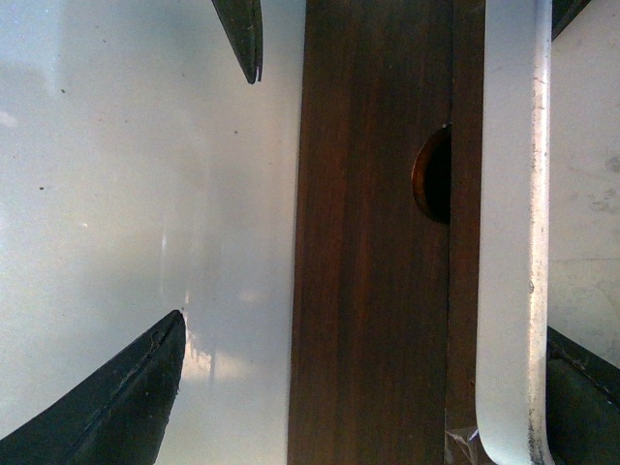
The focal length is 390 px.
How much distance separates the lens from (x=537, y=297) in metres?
0.074

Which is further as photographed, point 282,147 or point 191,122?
point 282,147

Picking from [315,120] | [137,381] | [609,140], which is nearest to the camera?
[137,381]

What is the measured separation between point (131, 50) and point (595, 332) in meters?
0.216

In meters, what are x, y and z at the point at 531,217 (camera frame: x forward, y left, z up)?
(0.075, -0.043, 0.004)

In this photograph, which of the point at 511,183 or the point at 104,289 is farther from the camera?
the point at 104,289

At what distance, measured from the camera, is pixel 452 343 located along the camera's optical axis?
0.097 metres

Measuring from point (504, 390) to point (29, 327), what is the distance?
0.177 metres

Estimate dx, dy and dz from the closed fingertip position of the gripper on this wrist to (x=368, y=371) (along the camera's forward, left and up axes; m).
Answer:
(0.060, -0.017, -0.034)

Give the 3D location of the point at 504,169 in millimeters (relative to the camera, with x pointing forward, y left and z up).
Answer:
(79, -40, 14)

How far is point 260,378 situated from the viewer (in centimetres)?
21.9

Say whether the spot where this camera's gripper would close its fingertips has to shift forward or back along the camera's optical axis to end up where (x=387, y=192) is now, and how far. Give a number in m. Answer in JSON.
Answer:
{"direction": "forward", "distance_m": 0.055}

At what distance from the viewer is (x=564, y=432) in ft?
0.271

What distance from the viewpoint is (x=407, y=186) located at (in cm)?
14.4

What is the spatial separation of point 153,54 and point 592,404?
215mm

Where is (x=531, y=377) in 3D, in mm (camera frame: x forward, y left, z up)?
(73, -42, -27)

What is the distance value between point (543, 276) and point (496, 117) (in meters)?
0.034

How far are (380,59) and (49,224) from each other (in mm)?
159

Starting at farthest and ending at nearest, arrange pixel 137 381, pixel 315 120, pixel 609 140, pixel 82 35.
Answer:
1. pixel 315 120
2. pixel 82 35
3. pixel 609 140
4. pixel 137 381

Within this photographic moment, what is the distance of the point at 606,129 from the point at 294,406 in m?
0.195

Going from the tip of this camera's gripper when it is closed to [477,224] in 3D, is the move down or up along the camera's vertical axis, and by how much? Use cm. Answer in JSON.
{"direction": "up", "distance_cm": 2.5}

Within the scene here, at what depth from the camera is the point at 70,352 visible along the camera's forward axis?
16.7 centimetres

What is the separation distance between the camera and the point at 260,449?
0.218m

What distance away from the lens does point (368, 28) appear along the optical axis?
0.572ft

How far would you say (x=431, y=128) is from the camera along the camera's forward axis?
0.134 m

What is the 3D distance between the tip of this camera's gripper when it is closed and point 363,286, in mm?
69
